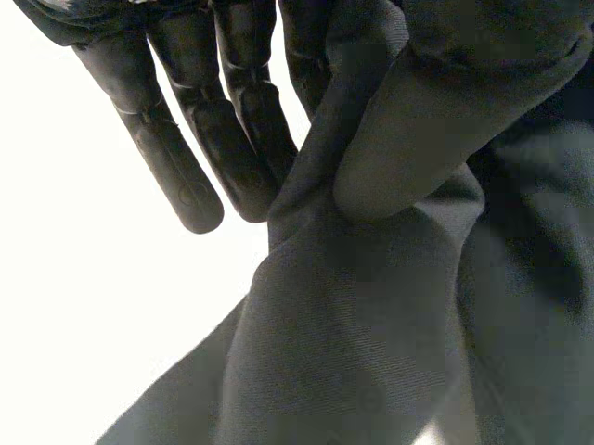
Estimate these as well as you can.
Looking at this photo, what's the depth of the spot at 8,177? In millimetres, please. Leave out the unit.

595

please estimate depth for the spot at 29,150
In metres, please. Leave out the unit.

0.597

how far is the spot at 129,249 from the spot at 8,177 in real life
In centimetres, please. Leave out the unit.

24.5

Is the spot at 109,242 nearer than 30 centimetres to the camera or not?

no

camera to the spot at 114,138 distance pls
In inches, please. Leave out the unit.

25.7

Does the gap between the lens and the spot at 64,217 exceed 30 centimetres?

yes

